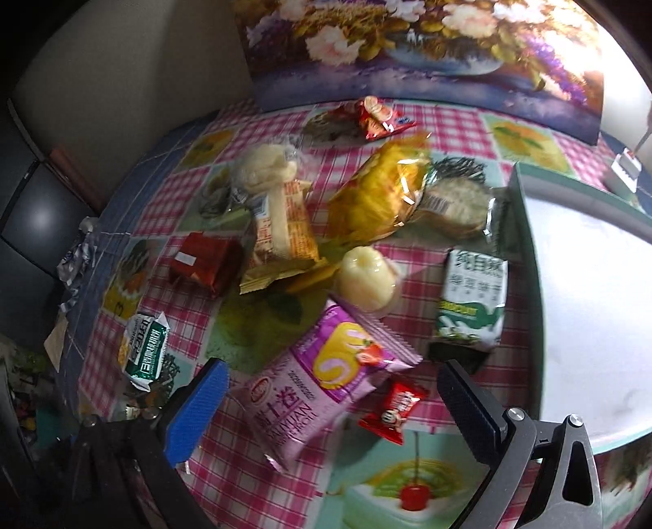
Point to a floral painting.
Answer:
[407, 53]

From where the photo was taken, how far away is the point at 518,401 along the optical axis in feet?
0.381

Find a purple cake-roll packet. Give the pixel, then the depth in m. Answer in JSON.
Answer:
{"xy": [321, 378], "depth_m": 0.120}

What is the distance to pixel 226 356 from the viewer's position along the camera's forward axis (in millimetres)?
179

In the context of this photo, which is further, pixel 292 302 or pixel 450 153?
pixel 450 153

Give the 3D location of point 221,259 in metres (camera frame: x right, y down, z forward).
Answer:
(-0.089, -0.022, 0.189)

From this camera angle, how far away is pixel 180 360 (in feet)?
0.614

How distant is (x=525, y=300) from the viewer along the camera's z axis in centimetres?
14.2

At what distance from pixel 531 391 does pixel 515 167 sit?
179 millimetres

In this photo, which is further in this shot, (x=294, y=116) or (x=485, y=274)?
(x=294, y=116)

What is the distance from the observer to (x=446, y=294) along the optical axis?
5.32 inches

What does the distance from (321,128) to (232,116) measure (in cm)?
25.7

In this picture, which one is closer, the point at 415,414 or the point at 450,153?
the point at 415,414

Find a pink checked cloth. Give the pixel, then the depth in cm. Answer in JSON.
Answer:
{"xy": [460, 121], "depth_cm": 23.6}

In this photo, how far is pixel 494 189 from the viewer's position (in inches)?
7.30

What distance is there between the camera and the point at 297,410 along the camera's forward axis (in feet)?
0.386

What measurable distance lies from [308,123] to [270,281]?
0.842ft

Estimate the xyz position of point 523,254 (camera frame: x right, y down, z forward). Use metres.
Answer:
(0.148, -0.025, 0.149)

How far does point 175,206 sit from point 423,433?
380 mm

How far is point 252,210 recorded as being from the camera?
186mm

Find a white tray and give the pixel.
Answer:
(590, 293)
